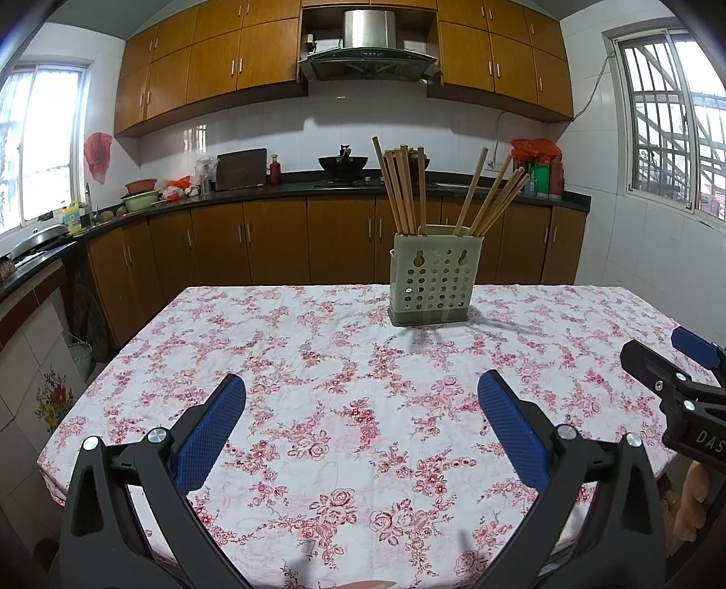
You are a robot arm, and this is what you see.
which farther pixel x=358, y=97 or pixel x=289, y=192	pixel x=358, y=97
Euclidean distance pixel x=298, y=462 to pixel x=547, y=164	231 centimetres
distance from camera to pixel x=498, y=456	20 centimetres
